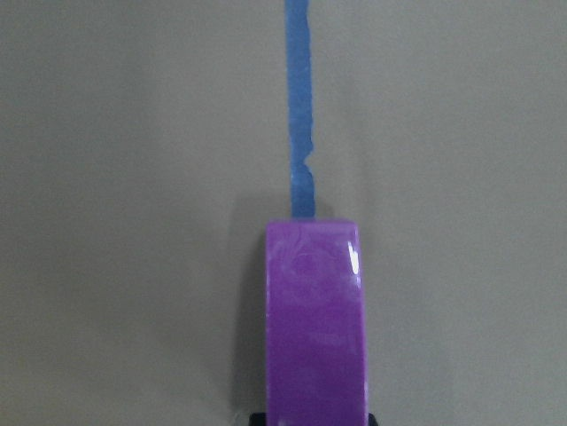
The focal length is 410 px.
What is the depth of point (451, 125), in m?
0.17
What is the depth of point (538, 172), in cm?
17.2
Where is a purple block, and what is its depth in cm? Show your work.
Location: (317, 385)
Edges: (267, 323), (363, 322)
Span in pixels = sqrt((363 - 267)**2 + (323 - 322)**2) = 96 px
Physical span ~ 3.1 cm
Distance from the camera = focal length * physical span / span in pixels = 410 * 3.1 / 96 = 13.2 cm
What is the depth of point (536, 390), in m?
0.17
